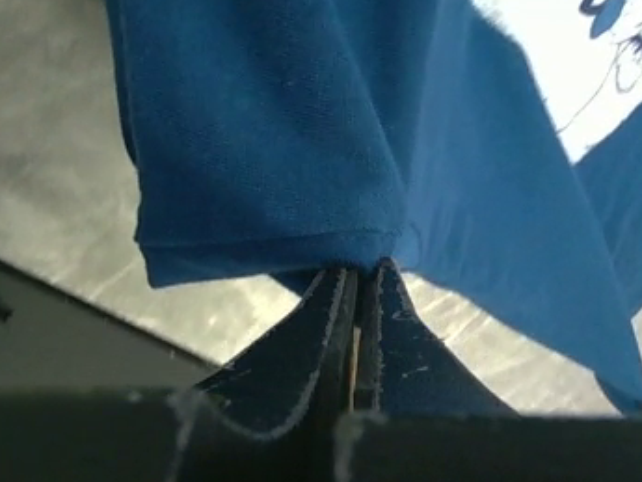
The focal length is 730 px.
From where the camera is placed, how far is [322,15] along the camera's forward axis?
16.1cm

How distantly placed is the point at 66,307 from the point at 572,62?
0.777 feet

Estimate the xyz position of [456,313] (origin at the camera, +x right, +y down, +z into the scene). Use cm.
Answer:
(8.0, 4.3, 42.9)

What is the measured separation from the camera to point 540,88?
0.324 meters

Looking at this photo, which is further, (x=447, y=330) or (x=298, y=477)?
(x=447, y=330)

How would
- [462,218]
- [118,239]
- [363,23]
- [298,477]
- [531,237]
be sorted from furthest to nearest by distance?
1. [531,237]
2. [462,218]
3. [118,239]
4. [363,23]
5. [298,477]

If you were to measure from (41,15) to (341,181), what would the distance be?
99mm

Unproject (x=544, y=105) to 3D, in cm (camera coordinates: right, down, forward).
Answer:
(9.9, -6.0, 31.3)

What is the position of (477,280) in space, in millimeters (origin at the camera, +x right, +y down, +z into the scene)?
(74, 18, 342)

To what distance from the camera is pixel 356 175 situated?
0.515 ft

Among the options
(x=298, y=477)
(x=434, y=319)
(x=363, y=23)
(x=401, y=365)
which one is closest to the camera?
(x=298, y=477)

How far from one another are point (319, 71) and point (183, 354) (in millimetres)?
192

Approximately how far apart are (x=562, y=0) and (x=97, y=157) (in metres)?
0.196

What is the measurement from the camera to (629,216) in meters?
0.463

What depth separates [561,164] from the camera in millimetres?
328

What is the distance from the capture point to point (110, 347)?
294mm

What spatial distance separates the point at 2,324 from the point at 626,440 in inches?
9.79

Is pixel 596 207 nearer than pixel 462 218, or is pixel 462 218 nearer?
pixel 462 218

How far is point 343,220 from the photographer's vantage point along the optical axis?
6.04 inches

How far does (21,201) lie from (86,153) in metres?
0.024

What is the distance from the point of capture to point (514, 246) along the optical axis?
0.336 metres

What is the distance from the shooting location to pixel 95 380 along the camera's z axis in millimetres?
302
